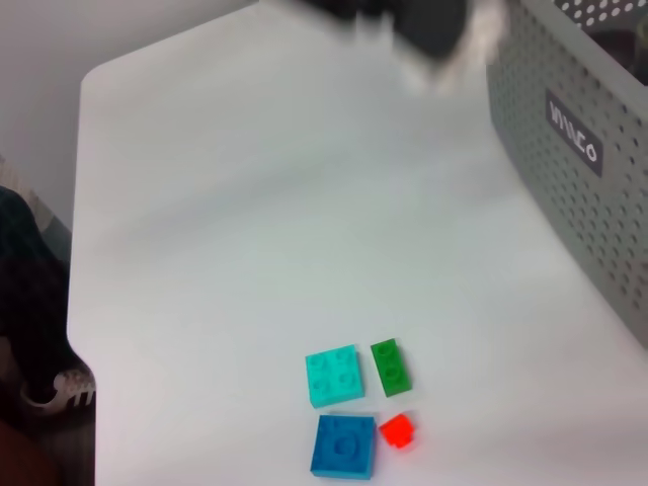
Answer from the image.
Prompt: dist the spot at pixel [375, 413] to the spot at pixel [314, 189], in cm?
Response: 19.6 cm

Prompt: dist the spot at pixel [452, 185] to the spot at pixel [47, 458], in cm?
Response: 113.4 cm

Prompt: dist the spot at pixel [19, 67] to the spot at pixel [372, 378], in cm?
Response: 61.2 cm

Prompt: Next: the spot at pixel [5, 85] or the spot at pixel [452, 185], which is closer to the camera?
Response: the spot at pixel [452, 185]

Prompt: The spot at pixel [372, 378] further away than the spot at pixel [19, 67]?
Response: no

